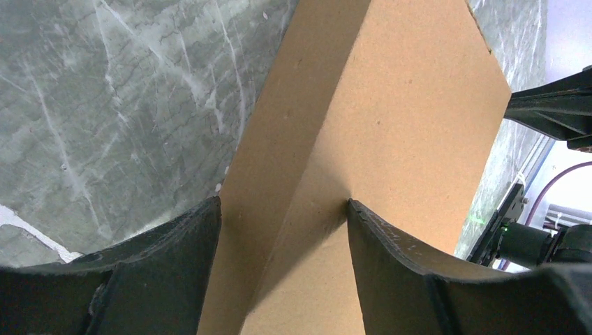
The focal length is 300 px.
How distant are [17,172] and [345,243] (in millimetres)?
142

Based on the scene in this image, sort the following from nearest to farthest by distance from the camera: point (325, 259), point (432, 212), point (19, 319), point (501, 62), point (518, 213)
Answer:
point (19, 319) < point (325, 259) < point (432, 212) < point (501, 62) < point (518, 213)

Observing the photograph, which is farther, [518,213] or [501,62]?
[518,213]

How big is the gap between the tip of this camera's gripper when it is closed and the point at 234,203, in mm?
24

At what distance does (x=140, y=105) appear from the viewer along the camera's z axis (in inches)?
5.34

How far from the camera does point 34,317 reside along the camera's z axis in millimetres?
48

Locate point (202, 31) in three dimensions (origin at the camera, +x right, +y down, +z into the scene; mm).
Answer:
(-45, -67, 145)

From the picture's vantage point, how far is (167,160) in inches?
5.85

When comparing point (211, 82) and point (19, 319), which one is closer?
point (19, 319)

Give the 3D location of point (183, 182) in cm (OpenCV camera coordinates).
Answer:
(-5.8, 0.7, 15.6)

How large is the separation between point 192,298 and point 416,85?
0.145 metres

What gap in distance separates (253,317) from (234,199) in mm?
56

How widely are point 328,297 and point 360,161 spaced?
7.1 cm

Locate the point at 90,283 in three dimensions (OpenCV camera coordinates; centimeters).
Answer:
(-3.8, 2.1, 5.5)

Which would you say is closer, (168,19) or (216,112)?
(168,19)

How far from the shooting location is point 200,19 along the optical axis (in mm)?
144

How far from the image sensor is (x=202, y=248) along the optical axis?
122 millimetres

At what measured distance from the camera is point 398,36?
5.55 inches

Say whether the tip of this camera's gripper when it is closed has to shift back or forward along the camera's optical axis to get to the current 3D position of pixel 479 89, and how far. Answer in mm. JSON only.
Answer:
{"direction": "forward", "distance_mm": 57}

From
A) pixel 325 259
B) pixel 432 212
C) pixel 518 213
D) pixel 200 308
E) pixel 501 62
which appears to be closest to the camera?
pixel 200 308

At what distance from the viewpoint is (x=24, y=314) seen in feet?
0.150

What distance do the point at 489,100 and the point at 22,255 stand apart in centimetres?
28.5

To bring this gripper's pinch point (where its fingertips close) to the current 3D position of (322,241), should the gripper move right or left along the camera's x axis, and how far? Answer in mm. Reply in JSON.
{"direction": "right", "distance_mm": 19}

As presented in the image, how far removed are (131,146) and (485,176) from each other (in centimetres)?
44.5

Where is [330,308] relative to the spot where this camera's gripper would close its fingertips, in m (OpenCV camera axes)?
(0.024, 0.055, 0.006)

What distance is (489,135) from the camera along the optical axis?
23.3 cm

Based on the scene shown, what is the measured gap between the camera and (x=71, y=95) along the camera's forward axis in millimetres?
120
